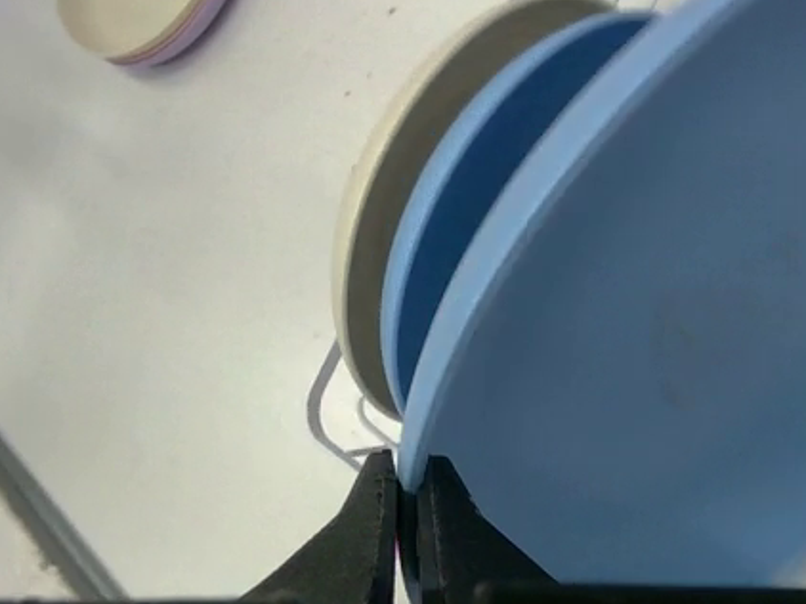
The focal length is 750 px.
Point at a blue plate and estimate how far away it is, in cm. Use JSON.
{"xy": [478, 153], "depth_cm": 23.9}
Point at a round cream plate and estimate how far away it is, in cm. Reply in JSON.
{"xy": [445, 83], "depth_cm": 25.1}
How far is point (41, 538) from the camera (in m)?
0.65
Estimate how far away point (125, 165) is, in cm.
65.6
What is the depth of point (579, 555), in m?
0.20
